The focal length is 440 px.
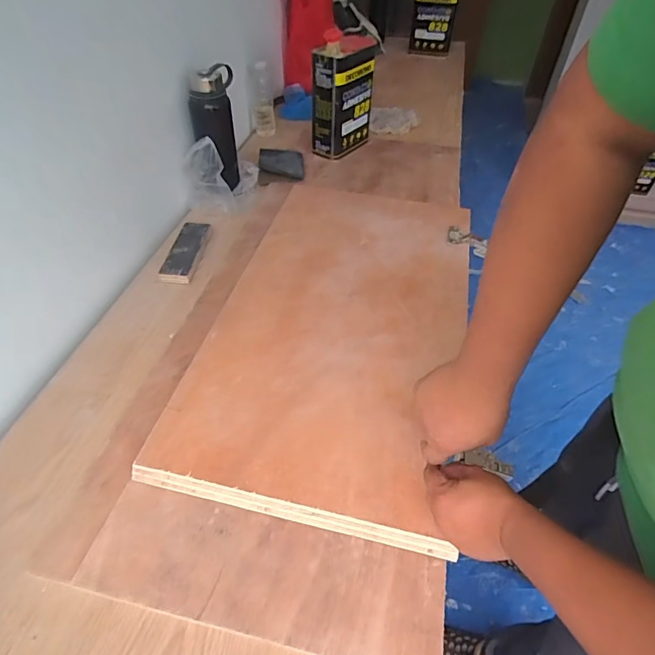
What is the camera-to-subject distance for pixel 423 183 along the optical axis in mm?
1071

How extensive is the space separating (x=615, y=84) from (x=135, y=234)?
3.201 feet

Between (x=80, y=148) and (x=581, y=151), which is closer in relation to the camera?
(x=581, y=151)

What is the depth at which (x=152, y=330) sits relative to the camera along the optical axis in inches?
29.96

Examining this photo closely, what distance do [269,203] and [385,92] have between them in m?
0.798

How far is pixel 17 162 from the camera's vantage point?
0.929m

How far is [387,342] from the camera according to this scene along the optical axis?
0.705 metres

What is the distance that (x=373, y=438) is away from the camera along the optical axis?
593 millimetres

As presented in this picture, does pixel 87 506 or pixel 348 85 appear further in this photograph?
pixel 348 85

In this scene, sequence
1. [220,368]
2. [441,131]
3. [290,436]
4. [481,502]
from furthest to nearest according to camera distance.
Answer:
[441,131]
[220,368]
[290,436]
[481,502]

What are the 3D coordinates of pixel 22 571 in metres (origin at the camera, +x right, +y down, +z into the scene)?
(-0.338, 0.271, 0.491)

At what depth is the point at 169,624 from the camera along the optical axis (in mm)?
460

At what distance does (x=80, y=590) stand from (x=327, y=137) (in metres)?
1.049

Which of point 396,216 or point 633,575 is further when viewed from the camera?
point 396,216

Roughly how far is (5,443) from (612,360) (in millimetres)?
1690

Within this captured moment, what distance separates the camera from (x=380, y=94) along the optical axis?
1.487 m

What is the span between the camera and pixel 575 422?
1325 millimetres

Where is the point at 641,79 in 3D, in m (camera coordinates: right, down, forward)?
(0.179, -0.141, 0.252)

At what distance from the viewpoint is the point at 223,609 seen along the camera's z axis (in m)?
0.467

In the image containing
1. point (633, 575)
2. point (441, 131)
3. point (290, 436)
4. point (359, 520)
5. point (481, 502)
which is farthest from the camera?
point (441, 131)

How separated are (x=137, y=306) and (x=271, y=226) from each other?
12.01 inches

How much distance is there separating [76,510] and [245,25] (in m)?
1.186

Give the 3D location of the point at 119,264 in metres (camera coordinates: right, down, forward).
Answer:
(-0.493, -0.149, 1.051)
